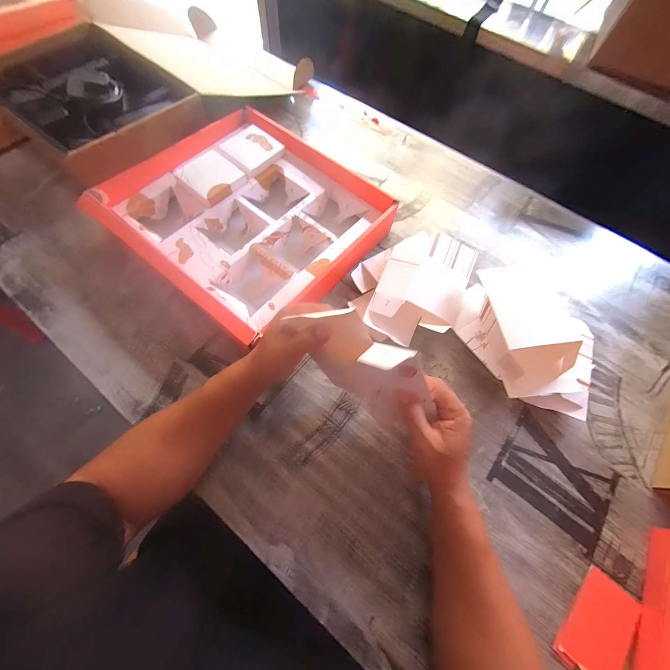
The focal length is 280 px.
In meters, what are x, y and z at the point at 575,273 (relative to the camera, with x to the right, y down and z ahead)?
(0.432, -0.111, 0.507)

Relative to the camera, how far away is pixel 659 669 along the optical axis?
0.283 meters

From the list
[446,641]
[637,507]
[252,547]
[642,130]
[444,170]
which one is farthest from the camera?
[642,130]

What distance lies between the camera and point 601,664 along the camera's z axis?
322 millimetres

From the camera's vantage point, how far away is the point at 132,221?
1.503 feet

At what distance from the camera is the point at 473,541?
0.277 meters

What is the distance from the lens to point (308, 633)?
0.339 metres

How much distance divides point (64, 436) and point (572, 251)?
64.69 inches

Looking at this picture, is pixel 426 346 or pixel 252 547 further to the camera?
pixel 426 346

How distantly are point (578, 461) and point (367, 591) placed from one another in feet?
1.070

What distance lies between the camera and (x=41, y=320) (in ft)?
1.404

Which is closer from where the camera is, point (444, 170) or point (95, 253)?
point (95, 253)

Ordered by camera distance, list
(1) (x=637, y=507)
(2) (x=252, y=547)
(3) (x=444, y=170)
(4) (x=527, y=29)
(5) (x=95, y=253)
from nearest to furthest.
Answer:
(2) (x=252, y=547)
(1) (x=637, y=507)
(5) (x=95, y=253)
(3) (x=444, y=170)
(4) (x=527, y=29)

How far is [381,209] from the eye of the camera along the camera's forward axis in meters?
0.483

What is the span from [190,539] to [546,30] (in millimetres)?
1527

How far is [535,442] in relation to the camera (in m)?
0.390

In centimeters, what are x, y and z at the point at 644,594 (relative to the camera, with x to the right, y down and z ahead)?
(35.7, 30.0, 32.6)

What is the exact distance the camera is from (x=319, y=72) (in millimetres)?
1185

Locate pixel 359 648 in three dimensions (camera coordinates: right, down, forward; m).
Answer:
(0.025, 0.331, 0.298)

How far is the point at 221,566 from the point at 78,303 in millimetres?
437

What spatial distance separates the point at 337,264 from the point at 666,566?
20.89 inches

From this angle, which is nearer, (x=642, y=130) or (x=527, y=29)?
(x=642, y=130)

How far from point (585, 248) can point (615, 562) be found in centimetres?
50.0
